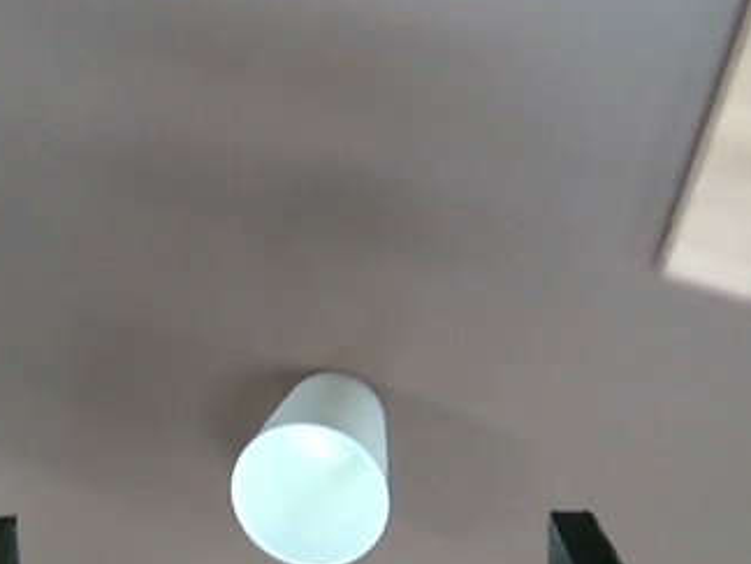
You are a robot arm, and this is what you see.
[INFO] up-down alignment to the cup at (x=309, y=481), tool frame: 0.105 m down
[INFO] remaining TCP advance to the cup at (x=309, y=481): 0.257 m
